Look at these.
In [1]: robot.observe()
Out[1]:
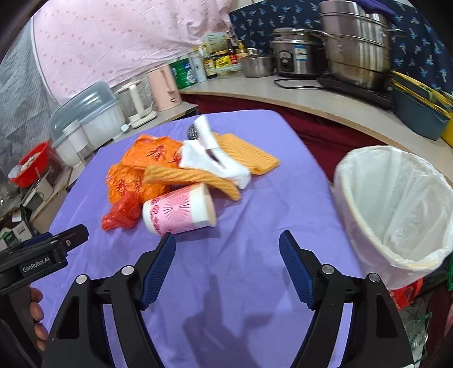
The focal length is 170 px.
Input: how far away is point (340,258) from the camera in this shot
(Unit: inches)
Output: 6.4
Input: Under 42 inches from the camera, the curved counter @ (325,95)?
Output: Yep
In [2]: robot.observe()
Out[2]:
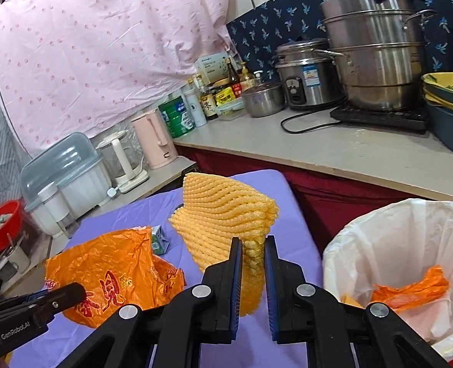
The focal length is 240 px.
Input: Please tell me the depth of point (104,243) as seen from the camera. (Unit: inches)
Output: 7.1
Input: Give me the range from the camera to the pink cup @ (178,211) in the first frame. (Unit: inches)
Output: 7.6
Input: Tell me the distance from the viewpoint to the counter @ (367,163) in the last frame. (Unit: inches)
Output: 15.7
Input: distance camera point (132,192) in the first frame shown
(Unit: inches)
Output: 10.0
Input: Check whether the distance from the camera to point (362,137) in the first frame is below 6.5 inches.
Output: Nope
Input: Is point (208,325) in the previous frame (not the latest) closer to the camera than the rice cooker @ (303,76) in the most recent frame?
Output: Yep
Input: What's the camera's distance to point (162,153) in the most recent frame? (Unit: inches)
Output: 39.3
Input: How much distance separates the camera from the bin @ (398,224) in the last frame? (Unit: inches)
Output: 11.7
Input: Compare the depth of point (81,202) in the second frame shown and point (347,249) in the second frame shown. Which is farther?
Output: point (81,202) in the second frame shown
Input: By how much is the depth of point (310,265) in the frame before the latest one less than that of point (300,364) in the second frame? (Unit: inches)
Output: 4.6
